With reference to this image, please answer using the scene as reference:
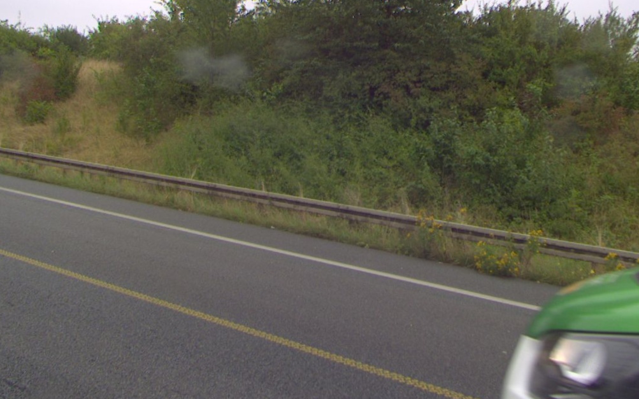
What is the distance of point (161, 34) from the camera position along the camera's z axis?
2879cm

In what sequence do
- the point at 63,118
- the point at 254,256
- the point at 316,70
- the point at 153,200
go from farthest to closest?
the point at 63,118 → the point at 316,70 → the point at 153,200 → the point at 254,256

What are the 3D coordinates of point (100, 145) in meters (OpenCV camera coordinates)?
(-8.95, -2.14, 25.85)

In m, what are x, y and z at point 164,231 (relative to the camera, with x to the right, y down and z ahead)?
(-2.84, 0.57, 11.66)

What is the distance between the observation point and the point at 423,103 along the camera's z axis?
65.7ft

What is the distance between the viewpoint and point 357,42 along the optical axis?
20.9 meters

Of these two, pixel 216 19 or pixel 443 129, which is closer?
pixel 443 129

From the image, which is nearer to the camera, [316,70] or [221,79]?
[316,70]

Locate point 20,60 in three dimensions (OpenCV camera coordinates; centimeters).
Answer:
(-1740, -780, 3675)

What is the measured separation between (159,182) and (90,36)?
31.4 meters

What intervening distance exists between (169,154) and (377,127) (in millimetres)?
6695

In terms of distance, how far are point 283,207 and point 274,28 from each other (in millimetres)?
10351

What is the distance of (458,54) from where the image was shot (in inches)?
809

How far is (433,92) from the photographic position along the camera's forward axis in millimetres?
20575

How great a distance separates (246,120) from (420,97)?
6.38 m

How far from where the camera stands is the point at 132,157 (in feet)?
80.0

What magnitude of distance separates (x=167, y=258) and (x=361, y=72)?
14.3 m

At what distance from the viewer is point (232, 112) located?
22623 millimetres

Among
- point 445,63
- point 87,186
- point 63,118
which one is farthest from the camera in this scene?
point 63,118

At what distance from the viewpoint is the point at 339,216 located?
47.2ft

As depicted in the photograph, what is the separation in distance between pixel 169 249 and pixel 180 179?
25.8ft

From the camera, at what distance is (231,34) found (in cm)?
2880

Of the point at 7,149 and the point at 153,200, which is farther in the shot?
the point at 7,149
